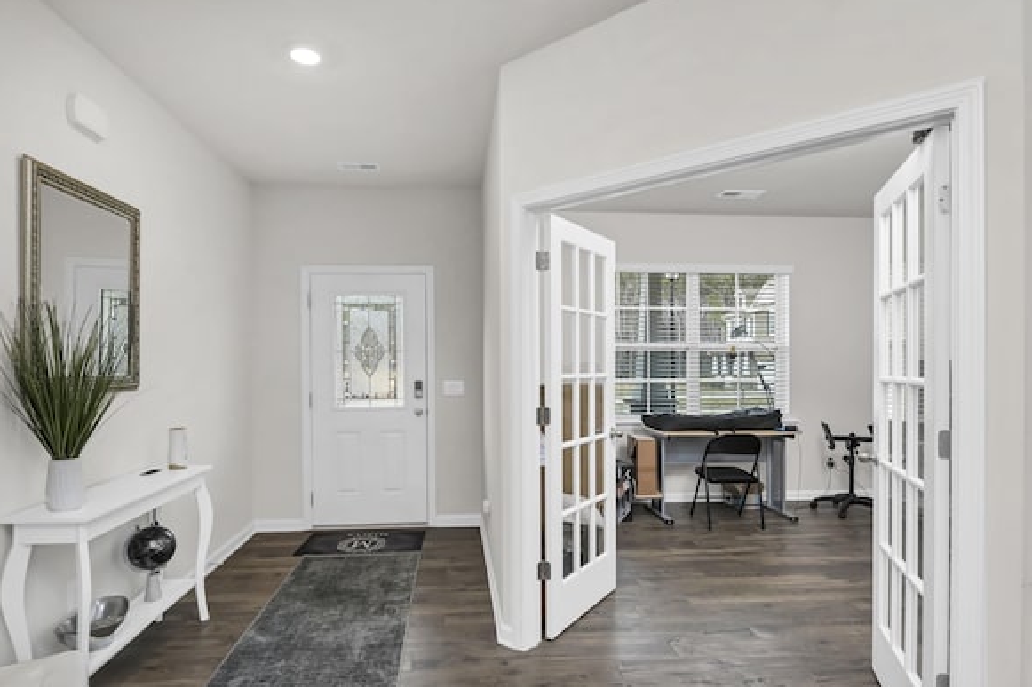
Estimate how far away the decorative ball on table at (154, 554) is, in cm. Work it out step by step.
Endpoints: (169, 529), (145, 601)
Physical size ≈ 34.3 cm
Size in the image = sqrt((169 - 145)^2 + (601 - 529)^2) = 76 px
Focal length ≈ 550 px
Distance from the camera = focal length * physical size / size in the image = 550 * 34.3 / 76 = 248.2 cm
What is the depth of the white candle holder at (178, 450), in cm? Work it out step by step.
Endpoints: (177, 426), (177, 469)
Physical size ≈ 21.4 cm
Size in the image = 469 - 426 = 43 px
Distance from the camera = focal length * physical size / size in the image = 550 * 21.4 / 43 = 273.7 cm
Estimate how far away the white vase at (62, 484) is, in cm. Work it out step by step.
Endpoints: (65, 459), (65, 512)
Physical size ≈ 18.6 cm
Size in the image = 512 - 459 = 53 px
Distance from the camera = focal length * physical size / size in the image = 550 * 18.6 / 53 = 193.0 cm
